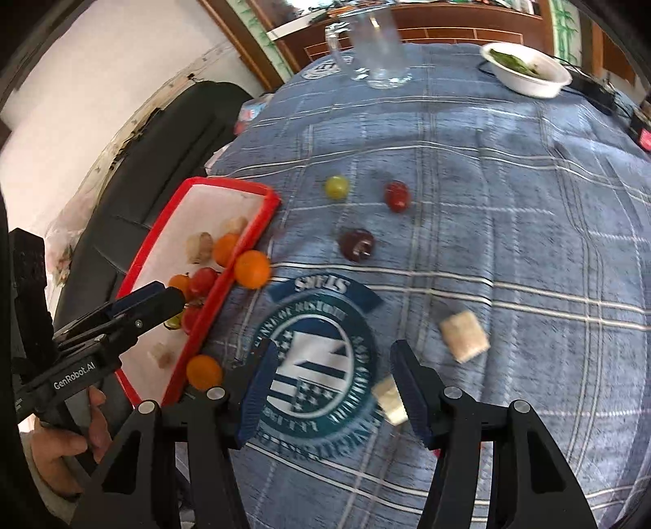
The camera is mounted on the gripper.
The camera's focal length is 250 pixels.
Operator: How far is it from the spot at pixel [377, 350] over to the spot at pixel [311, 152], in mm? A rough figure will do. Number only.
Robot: 255
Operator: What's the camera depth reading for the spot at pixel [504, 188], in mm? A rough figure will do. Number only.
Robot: 176
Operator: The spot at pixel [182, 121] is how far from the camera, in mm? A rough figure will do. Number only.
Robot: 806
